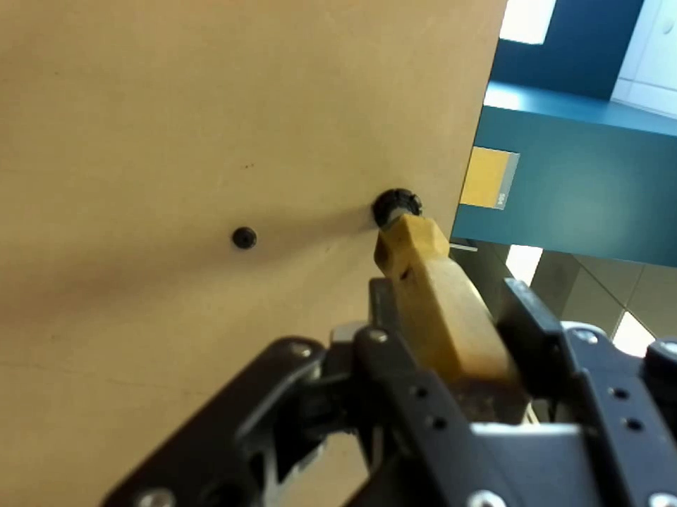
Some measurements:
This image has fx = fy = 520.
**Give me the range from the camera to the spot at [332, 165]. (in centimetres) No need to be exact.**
roughly 28 cm

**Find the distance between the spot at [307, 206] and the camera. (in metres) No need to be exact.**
roughly 0.29 m

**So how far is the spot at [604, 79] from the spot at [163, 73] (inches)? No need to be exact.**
roughly 119 in

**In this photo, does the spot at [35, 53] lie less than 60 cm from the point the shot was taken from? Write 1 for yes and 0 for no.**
1

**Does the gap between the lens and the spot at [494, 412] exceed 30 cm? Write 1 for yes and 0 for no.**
0

